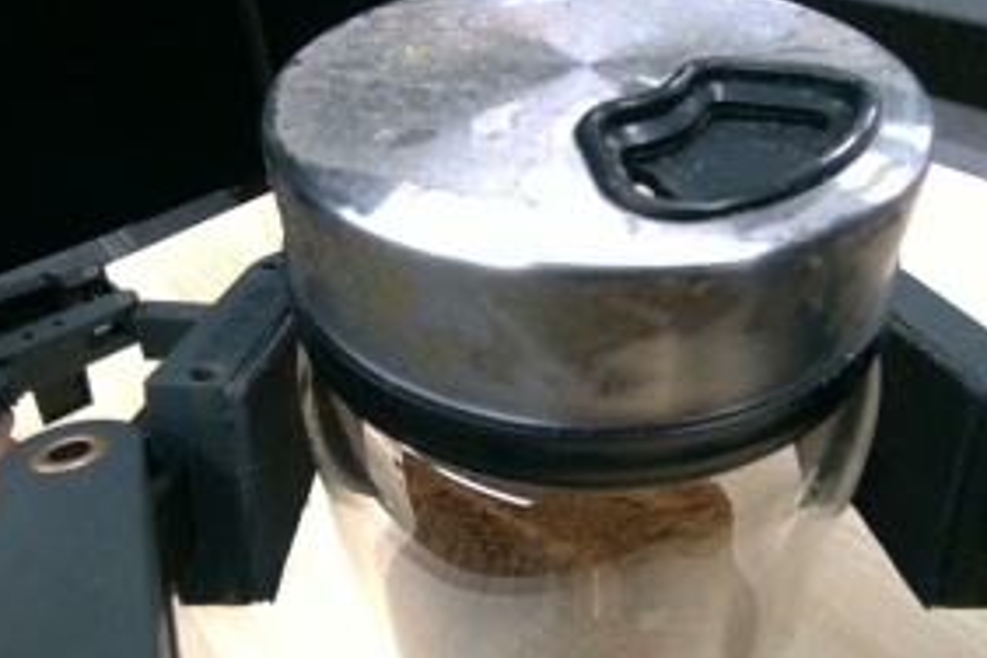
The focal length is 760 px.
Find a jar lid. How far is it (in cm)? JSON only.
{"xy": [600, 159], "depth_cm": 5.9}
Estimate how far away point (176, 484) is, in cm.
6.6
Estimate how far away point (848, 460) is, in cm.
7.4
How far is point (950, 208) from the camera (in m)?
0.46
